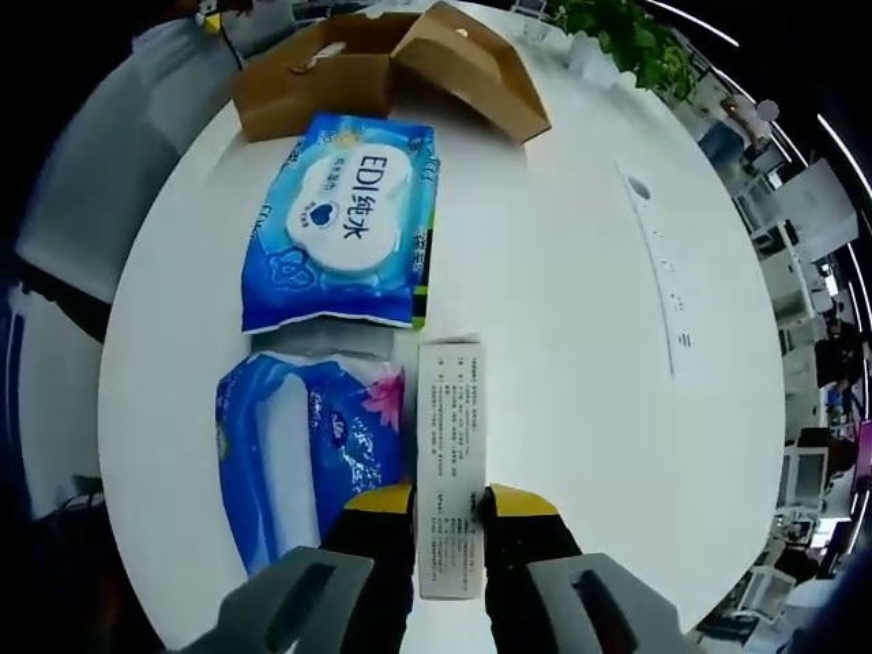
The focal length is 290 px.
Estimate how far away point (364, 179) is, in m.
0.16
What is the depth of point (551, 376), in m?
0.19
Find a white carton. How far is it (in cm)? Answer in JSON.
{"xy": [450, 463], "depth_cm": 10.3}
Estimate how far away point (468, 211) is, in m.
0.21
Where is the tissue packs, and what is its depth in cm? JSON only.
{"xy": [334, 259], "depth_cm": 14.6}
